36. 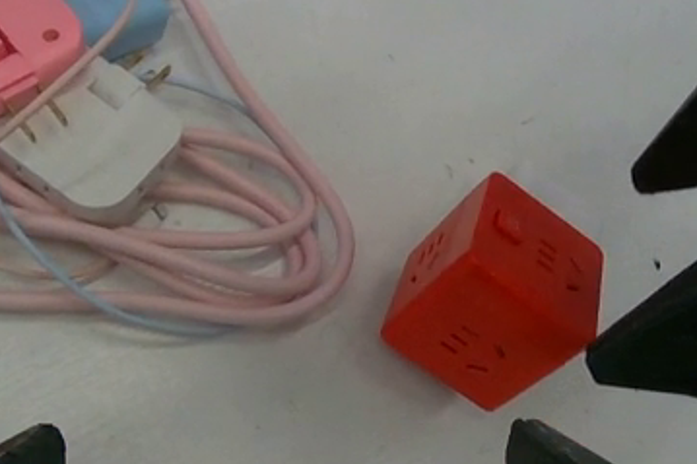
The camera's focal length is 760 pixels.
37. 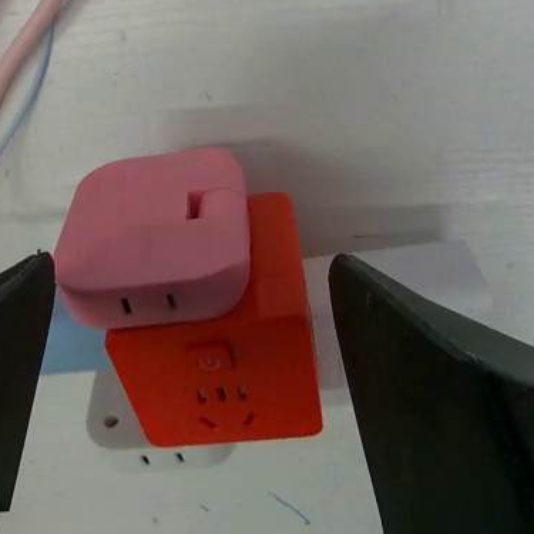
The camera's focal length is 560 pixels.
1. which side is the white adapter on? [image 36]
left
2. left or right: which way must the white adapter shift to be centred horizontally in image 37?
right
